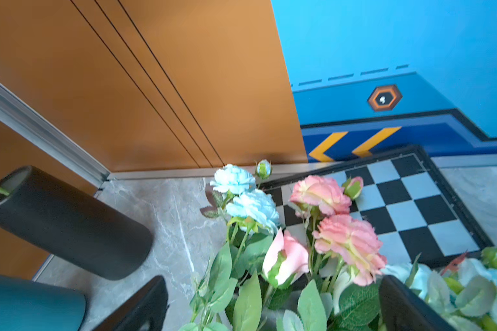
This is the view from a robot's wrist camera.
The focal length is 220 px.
To keep a tool well away from the teal cylinder vase located at 26,316, on which side of the pink flower located at 345,236 should it wait, left or right in the image? Right.
For 'the gripper does not have the pink flower located at 345,236 on its ___ side' to be inaccurate in the camera view, which word goes in the blank, right or left? Right.
Is the horizontal gap from the black vase located at 46,211 to the left edge bigger than half the image width? No.
